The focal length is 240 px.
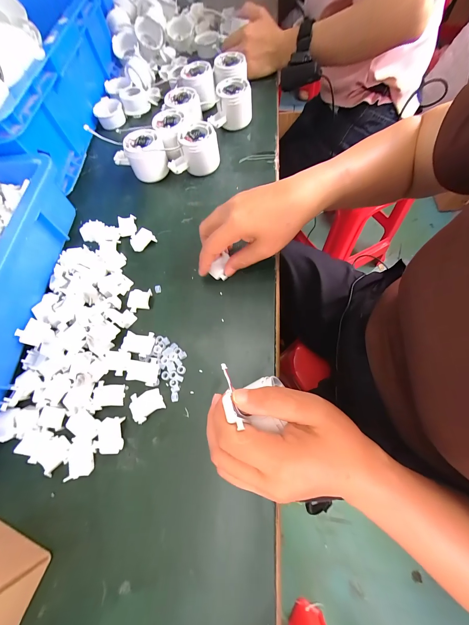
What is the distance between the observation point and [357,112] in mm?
569

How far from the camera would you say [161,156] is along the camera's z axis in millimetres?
351

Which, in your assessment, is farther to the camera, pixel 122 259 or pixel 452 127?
pixel 122 259

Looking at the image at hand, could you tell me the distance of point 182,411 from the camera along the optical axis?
0.256m

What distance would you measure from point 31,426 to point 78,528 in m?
0.112

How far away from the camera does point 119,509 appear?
0.759 feet

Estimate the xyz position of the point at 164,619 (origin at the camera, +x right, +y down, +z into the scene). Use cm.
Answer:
(-5.8, 25.4, 19.8)

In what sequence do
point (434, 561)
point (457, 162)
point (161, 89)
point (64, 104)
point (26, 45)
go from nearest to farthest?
point (434, 561)
point (457, 162)
point (26, 45)
point (64, 104)
point (161, 89)

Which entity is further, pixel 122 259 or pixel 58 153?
pixel 58 153

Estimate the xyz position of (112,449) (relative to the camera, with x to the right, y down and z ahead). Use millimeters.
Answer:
(-125, 141, 245)

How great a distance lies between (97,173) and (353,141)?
61.8 centimetres

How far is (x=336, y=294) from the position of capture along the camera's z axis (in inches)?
17.94

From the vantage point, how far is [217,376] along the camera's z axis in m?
0.266

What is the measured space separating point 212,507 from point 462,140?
1.343 feet

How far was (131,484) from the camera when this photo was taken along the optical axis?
23.7cm

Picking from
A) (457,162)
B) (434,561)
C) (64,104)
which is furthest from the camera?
(64,104)

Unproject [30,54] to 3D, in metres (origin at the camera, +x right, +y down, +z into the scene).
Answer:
(-0.278, -0.352, 0.326)

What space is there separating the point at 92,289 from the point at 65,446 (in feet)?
0.585

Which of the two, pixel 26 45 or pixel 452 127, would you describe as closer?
pixel 452 127

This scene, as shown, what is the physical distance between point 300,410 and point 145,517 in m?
0.189

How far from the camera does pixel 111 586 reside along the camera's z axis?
20.9 cm

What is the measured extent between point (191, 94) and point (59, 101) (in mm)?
201

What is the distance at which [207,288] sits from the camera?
1.020 ft
